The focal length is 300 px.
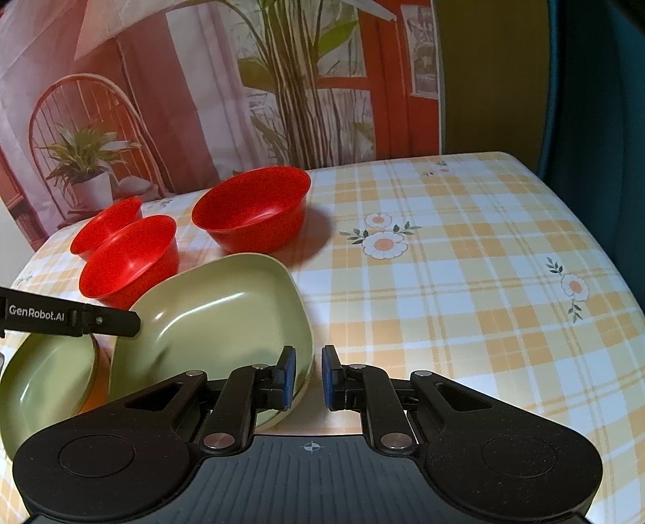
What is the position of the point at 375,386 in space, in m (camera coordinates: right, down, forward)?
(0.019, 0.030, 0.082)

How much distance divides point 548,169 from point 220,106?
62.9cm

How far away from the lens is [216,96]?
0.417m

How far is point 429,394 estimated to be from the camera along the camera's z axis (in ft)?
0.241

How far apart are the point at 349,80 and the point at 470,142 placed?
0.228m

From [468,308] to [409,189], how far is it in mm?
182

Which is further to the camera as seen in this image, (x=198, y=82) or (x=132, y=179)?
(x=132, y=179)

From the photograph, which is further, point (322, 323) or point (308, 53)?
point (308, 53)

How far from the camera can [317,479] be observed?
0.046 m

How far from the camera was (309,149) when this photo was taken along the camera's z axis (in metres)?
0.474

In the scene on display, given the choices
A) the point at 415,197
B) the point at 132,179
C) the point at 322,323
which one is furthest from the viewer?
the point at 132,179

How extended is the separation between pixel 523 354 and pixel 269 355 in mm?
173

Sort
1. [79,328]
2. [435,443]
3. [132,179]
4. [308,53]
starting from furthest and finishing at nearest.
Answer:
[132,179] → [308,53] → [79,328] → [435,443]

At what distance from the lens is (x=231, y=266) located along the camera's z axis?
0.222 meters

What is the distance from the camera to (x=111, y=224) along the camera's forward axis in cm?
36.6

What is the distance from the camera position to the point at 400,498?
0.132 ft

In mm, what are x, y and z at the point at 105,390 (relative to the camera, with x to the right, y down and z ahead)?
(-149, 79, 174)

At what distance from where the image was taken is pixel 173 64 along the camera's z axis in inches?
14.43

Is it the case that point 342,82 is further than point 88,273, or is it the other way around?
point 342,82

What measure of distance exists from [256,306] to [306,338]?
61 mm

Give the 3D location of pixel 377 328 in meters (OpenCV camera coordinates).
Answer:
(0.047, 0.033, 0.206)

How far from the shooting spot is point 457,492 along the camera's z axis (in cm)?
3.8

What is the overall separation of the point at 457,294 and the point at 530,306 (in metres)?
0.063
